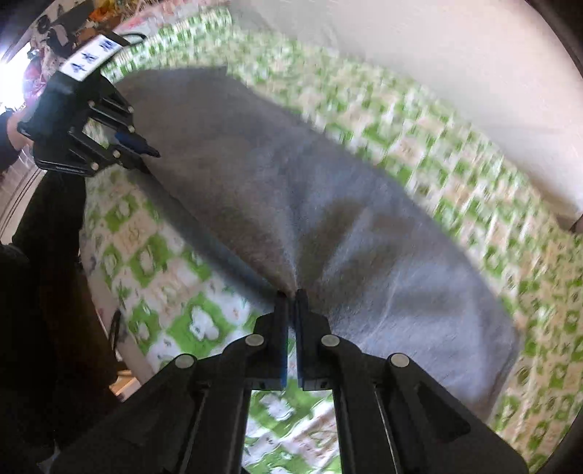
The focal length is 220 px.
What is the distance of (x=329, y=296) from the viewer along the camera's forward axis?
128 mm

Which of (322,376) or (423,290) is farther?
(423,290)

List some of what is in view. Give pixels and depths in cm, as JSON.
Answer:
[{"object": "bed cover", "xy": [190, 321], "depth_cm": 12.7}, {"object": "pants", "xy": [328, 218], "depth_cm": 15.5}]

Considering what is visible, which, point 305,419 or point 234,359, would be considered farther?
point 305,419

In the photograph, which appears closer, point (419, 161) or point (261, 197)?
point (261, 197)

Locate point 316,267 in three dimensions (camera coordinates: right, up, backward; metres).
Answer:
(0.016, -0.016, -0.136)

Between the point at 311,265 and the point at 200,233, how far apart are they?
0.248 feet

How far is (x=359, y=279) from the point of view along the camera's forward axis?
13.5 cm

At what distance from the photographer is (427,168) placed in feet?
0.668

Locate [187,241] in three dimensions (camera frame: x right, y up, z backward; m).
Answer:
(-0.070, 0.000, -0.144)

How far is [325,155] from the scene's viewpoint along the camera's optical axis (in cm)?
18.6

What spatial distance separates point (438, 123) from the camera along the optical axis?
0.786 feet

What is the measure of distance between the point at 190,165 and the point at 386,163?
0.185 m

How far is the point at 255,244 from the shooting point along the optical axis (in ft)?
0.445

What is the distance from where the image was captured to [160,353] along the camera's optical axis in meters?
0.117

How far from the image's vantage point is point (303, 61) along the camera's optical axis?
31.2 centimetres

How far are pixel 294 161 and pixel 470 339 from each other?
205 mm
